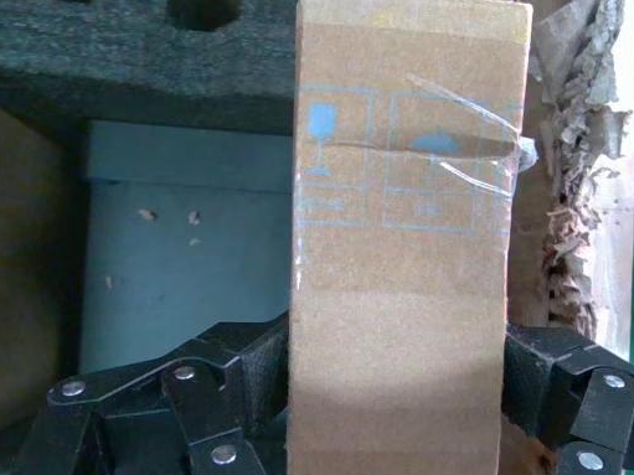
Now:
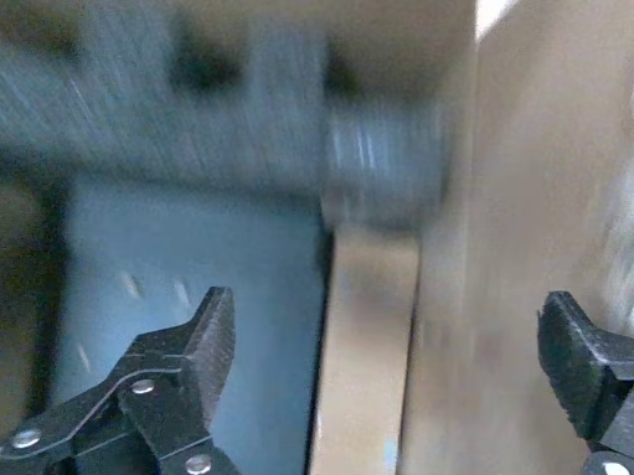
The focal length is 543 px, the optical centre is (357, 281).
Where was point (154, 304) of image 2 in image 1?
[168, 230]
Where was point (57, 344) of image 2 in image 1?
[87, 268]
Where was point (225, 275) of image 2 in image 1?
[229, 201]
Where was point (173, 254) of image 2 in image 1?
[182, 186]
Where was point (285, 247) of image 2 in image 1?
[279, 175]
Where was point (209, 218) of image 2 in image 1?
[211, 152]
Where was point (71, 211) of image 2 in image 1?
[92, 151]
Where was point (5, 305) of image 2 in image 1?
[41, 236]
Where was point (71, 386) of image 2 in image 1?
[101, 304]
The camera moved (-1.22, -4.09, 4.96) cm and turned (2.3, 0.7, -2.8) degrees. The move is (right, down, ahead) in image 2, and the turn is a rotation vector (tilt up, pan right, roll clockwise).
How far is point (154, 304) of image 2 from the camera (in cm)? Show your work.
In image 1: (168, 230)
Lens distortion: small
Without the rotation = (168, 230) rotated by (-2.3, -0.7, 2.8) degrees = (163, 242)
Parallax in y = 242 - 304 = -62 px
Pixels from centre = 242 - 281 = -39 px
Depth = (focal length * move down - pixels from centre * move ahead) / parallax = (543 * (-4.09) - (-39) * 4.96) / (-62) = (-2220.87 - (-193.44)) / (-62) = -2027.43 / (-62) = 32.7 cm
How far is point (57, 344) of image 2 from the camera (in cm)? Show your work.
In image 1: (87, 268)
Lens distortion: small
Without the rotation = (87, 268) rotated by (-2.3, -0.7, 2.8) degrees = (79, 276)
Parallax in y = 276 - 344 = -68 px
Pixels from centre = 276 - 281 = -5 px
Depth = (focal length * move down - pixels from centre * move ahead) / parallax = (543 * (-4.09) - (-5) * 4.96) / (-68) = (-2220.87 - (-24.8)) / (-68) = -2196.07 / (-68) = 32.3 cm
